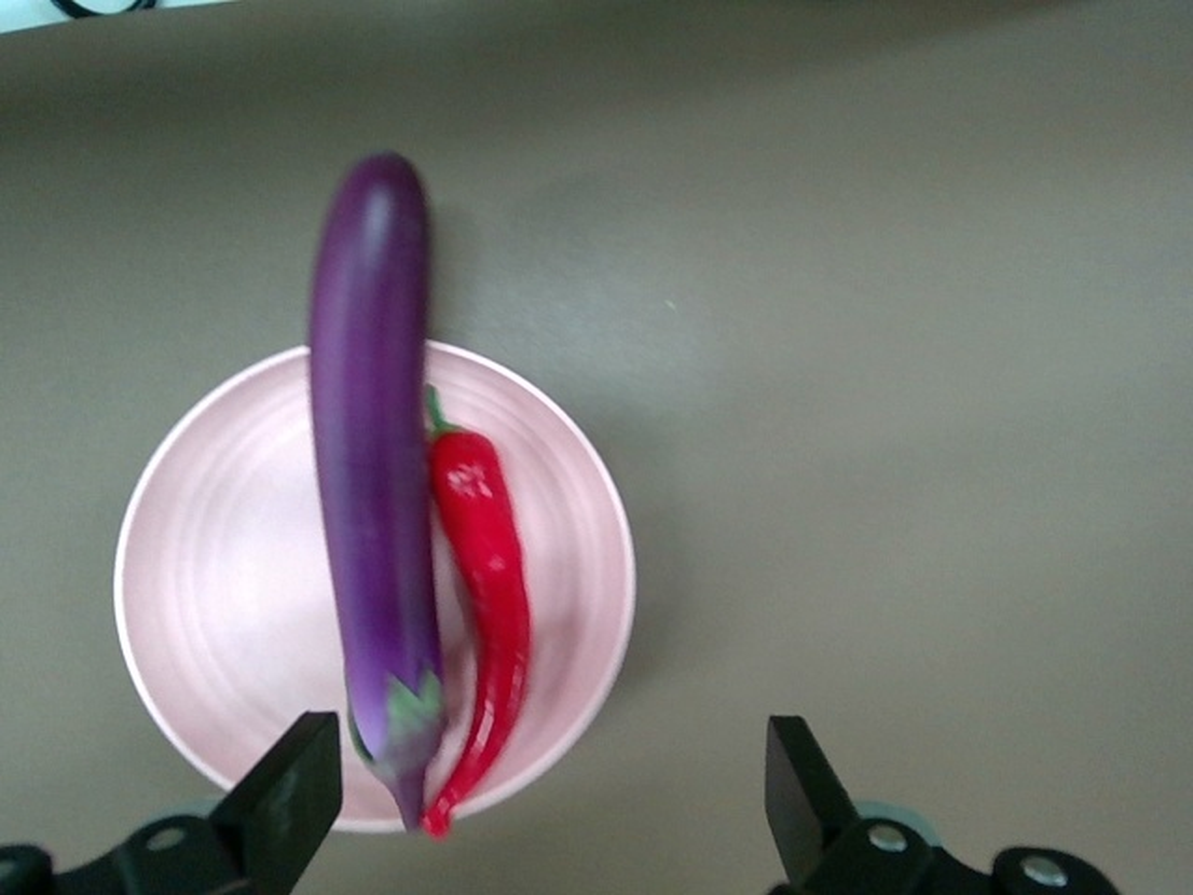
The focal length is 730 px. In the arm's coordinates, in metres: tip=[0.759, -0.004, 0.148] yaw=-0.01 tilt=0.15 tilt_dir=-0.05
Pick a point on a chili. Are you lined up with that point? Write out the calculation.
Chili: at (487, 597)
Going straight down, the gripper lands at: (529, 572)
Error right in the picture ≈ -0.018 m
Error up in the picture ≈ -0.006 m
Picture right, in the arm's axes = (cos(yaw), sin(yaw)) = (cos(-0.01), sin(-0.01)) = (1.000, -0.010)
Picture up, in the arm's axes = (-sin(yaw), cos(yaw)) = (0.010, 1.000)
Move = error right × picture right + error up × picture up = -0.018 × (1.000, -0.010) + (-0.006) × (0.010, 1.000) = (-0.018, -0.006) m
Goal = tip + move = (0.759, -0.004) + (-0.018, -0.006) = (0.741, -0.010) m
Distance to move = √((-0.018)² + (-0.006)²) = 0.019 m
Lined up (within 0.02 m)? 0.019 < 0.02, so yes
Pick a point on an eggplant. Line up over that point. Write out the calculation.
Eggplant: at (375, 485)
Going straight down, the gripper lands at: (529, 572)
Error right in the picture ≈ -0.055 m
Error up in the picture ≈ 0.044 m
Picture right, in the arm's axes = (cos(yaw), sin(yaw)) = (cos(-0.01), sin(-0.01)) = (1.000, -0.010)
Picture up, in the arm's axes = (-sin(yaw), cos(yaw)) = (0.010, 1.000)
Move = error right × picture right + error up × picture up = -0.055 × (1.000, -0.010) + 0.044 × (0.010, 1.000) = (-0.055, 0.045) m
Goal = tip + move = (0.759, -0.004) + (-0.055, 0.045) = (0.704, 0.041) m
Distance to move = √((-0.055)² + 0.045²) = 0.071 m
Lined up to begin with (within 0.02 m)? 0.071 ≥ 0.02, so no
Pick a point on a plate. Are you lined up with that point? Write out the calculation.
Plate: at (207, 580)
Going straight down, the gripper lands at: (529, 572)
Error right in the picture ≈ -0.128 m
Error up in the picture ≈ 0.004 m
Picture right, in the arm's axes = (cos(yaw), sin(yaw)) = (cos(-0.01), sin(-0.01)) = (1.000, -0.010)
Picture up, in the arm's axes = (-sin(yaw), cos(yaw)) = (0.010, 1.000)
Move = error right × picture right + error up × picture up = -0.128 × (1.000, -0.010) + 0.004 × (0.010, 1.000) = (-0.128, 0.005) m
Goal = tip + move = (0.759, -0.004) + (-0.128, 0.005) = (0.631, 0.001) m
Distance to move = √((-0.128)² + 0.005²) = 0.128 m
Lined up (within 0.02 m)? 0.128 ≥ 0.02, so no
